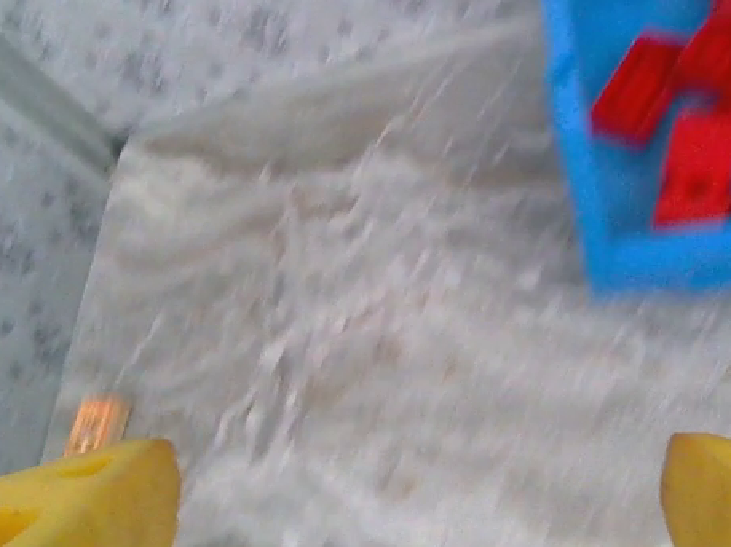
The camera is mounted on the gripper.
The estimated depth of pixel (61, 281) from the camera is 53.4 centimetres.
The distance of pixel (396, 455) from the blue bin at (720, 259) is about 18.0 centimetres.
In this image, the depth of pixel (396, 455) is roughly 32.4 centimetres.
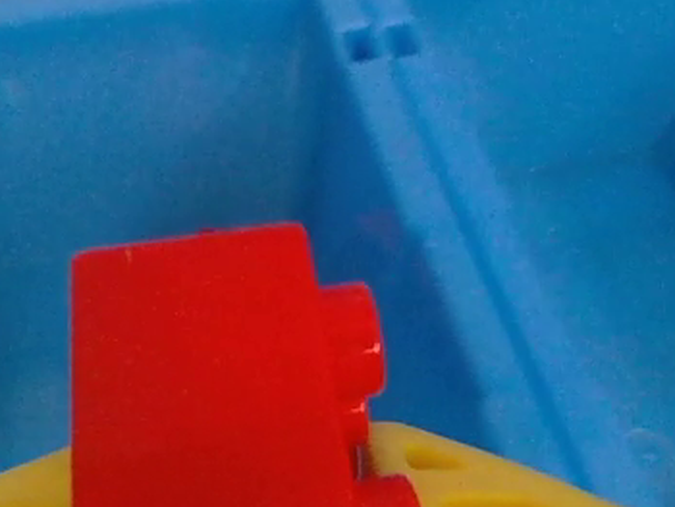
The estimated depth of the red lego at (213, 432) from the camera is 5.7 centimetres.
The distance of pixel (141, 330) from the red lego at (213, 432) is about 0.9 centimetres.
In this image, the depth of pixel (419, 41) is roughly 18.4 centimetres.
